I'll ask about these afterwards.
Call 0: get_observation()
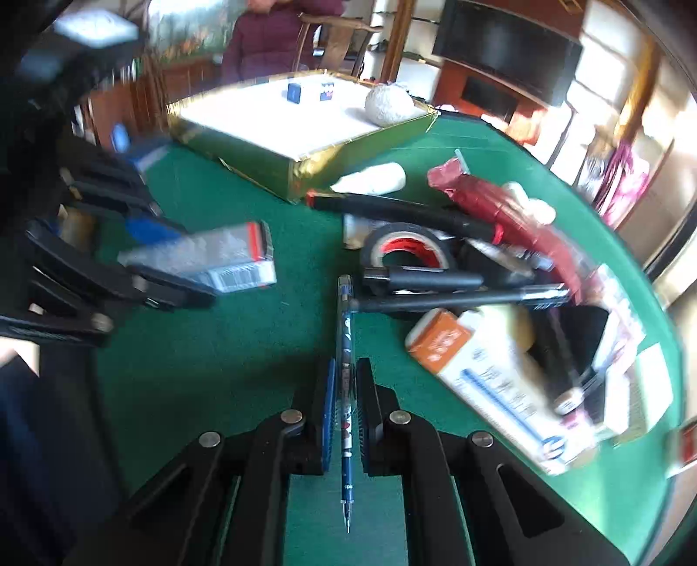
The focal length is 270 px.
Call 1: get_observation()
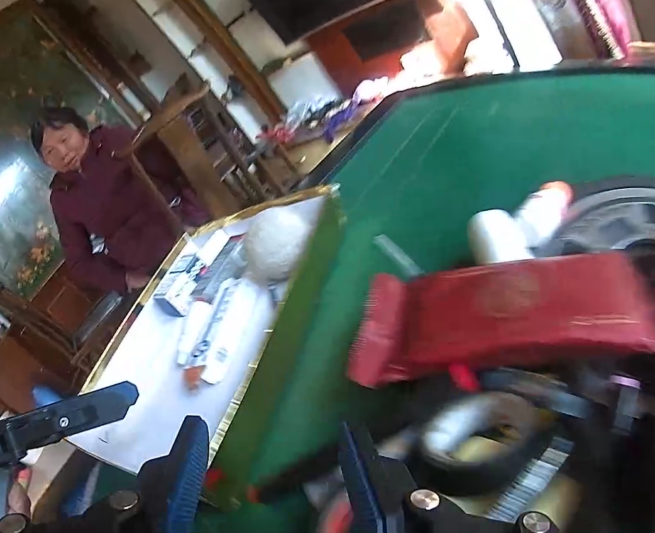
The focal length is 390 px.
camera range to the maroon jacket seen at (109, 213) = 113.4 cm
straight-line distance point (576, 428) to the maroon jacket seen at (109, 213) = 131.8 cm
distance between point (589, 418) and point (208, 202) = 124.5 cm
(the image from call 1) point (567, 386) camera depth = 15.6 cm
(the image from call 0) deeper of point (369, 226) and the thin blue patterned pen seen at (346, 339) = Point (369, 226)
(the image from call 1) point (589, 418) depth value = 14.1 cm
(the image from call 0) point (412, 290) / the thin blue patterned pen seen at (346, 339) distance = 4.6 cm
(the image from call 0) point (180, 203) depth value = 18.8 cm
